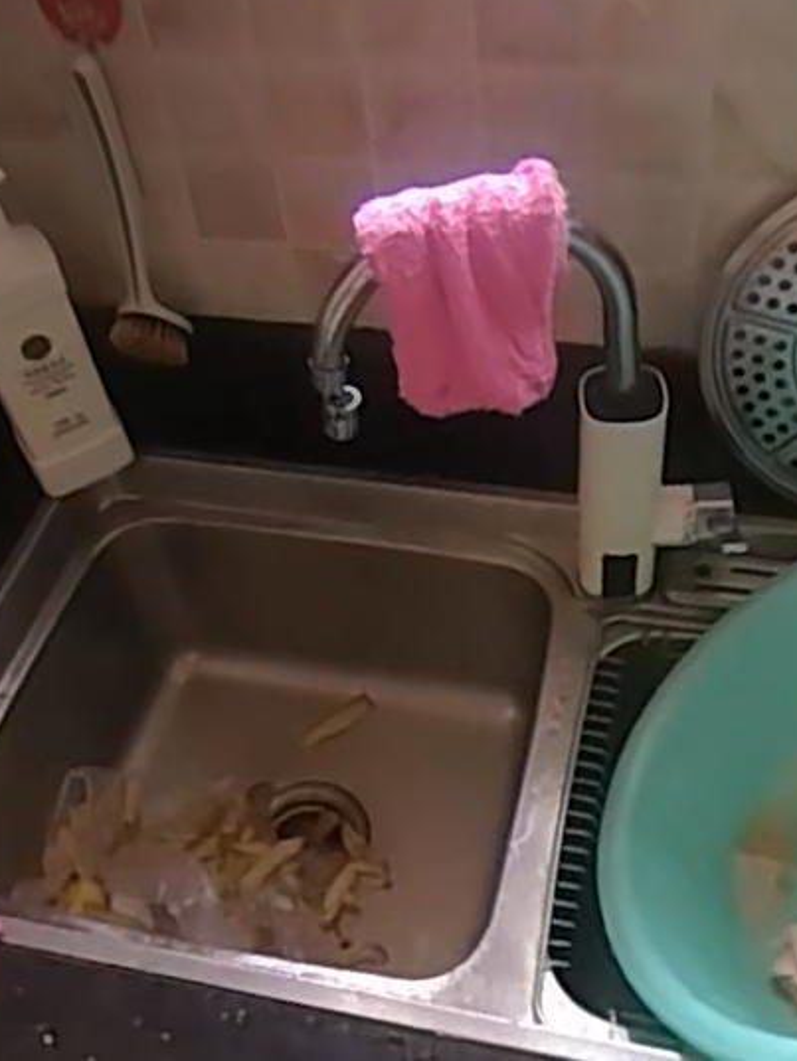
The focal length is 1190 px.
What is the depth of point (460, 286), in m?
0.636
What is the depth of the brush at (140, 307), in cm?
86.2
